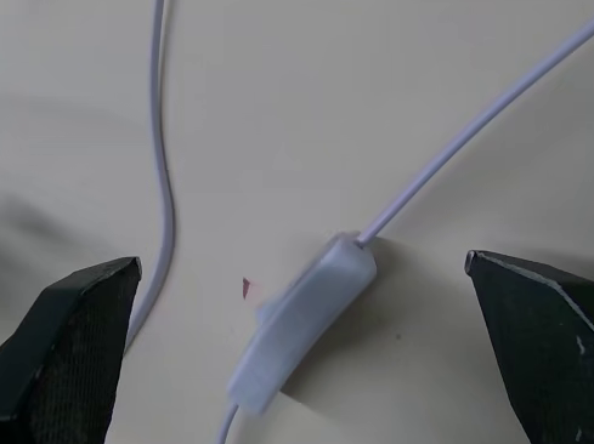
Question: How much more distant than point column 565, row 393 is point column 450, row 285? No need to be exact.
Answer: 0.05 m.

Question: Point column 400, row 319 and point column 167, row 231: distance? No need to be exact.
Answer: 0.10 m.

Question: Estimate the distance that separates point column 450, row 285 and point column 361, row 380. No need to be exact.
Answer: 0.04 m.

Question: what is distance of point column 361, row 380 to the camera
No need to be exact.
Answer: 0.13 m.

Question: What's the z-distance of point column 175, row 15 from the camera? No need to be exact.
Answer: 0.22 m.

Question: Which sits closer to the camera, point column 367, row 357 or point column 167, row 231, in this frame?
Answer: Point column 367, row 357.

